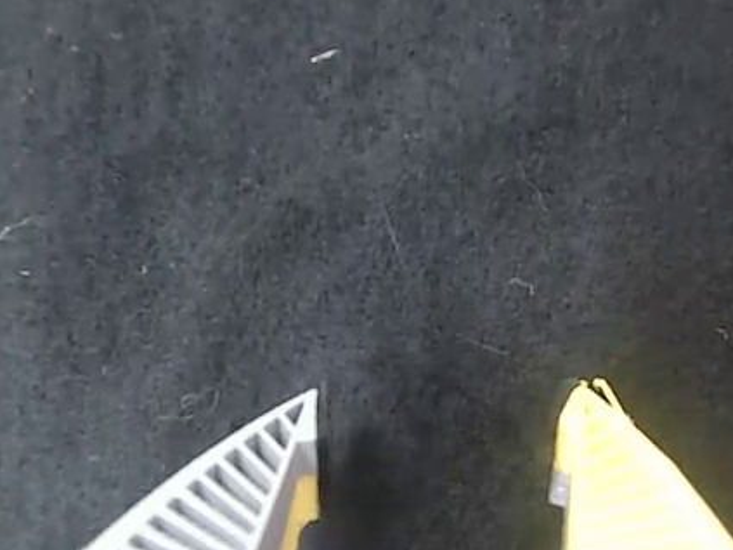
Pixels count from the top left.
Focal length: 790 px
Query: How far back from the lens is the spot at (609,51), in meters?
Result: 0.14
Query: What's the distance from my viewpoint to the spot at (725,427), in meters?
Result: 0.13
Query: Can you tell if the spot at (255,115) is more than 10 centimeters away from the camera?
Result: yes
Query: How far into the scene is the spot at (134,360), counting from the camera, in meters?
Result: 0.14
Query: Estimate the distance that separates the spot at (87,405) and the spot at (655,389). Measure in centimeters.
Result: 10
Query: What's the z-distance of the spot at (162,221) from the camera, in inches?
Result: 5
